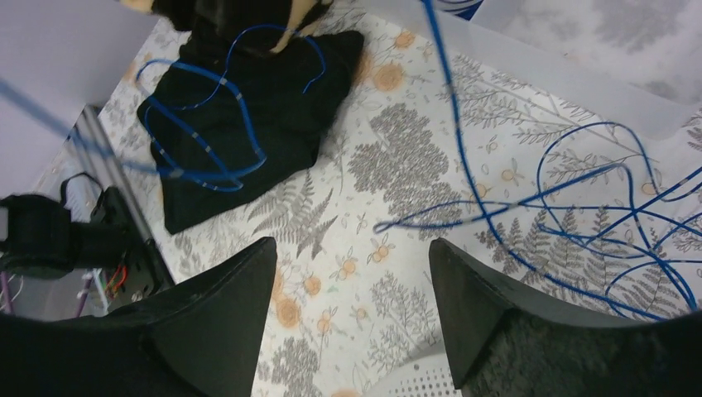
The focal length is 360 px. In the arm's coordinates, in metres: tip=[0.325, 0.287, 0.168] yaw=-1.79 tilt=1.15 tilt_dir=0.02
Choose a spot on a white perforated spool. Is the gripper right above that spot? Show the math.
White perforated spool: pixel (420, 380)
Going straight down, the gripper lands at: (450, 262)
Error right in the picture ~ -0.006 m
Error up in the picture ~ -0.074 m
Picture right, in the arm's axes = (cos(yaw), sin(yaw)) = (cos(-1.79), sin(-1.79)) = (-0.217, -0.976)
Picture up, in the arm's axes = (-sin(yaw), cos(yaw)) = (0.976, -0.217)
Move = error right * picture right + error up * picture up = -0.006 * (-0.217, -0.976) + (-0.074) * (0.976, -0.217) = (-0.071, 0.022) m
Goal = tip + move = (0.325, 0.287) + (-0.071, 0.022) = (0.254, 0.309) m
Distance to move = sqrt((-0.071)**2 + 0.022**2) = 0.074 m
Lined up (within 0.02 m)? 0.074 >= 0.02, so no
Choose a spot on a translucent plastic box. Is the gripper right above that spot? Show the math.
Translucent plastic box: pixel (605, 51)
Going straight down, the gripper lands at: (450, 262)
Error right in the picture ~ 0.123 m
Error up in the picture ~ 0.149 m
Picture right, in the arm's axes = (cos(yaw), sin(yaw)) = (cos(-1.79), sin(-1.79)) = (-0.217, -0.976)
Picture up, in the arm's axes = (-sin(yaw), cos(yaw)) = (0.976, -0.217)
Move = error right * picture right + error up * picture up = 0.123 * (-0.217, -0.976) + 0.149 * (0.976, -0.217) = (0.119, -0.152) m
Goal = tip + move = (0.325, 0.287) + (0.119, -0.152) = (0.444, 0.135) m
Distance to move = sqrt(0.119**2 + (-0.152)**2) = 0.193 m
Lined up (within 0.02 m)? 0.193 >= 0.02, so no
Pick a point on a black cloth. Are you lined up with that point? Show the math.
Black cloth: pixel (293, 115)
Going straight down, the gripper lands at: (450, 262)
Error right in the picture ~ -0.130 m
Error up in the picture ~ 0.140 m
Picture right, in the arm's axes = (cos(yaw), sin(yaw)) = (cos(-1.79), sin(-1.79)) = (-0.217, -0.976)
Picture up, in the arm's axes = (-sin(yaw), cos(yaw)) = (0.976, -0.217)
Move = error right * picture right + error up * picture up = -0.130 * (-0.217, -0.976) + 0.140 * (0.976, -0.217) = (0.165, 0.096) m
Goal = tip + move = (0.325, 0.287) + (0.165, 0.096) = (0.490, 0.383) m
Distance to move = sqrt(0.165**2 + 0.096**2) = 0.191 m
Lined up (within 0.02 m)? 0.191 >= 0.02, so no
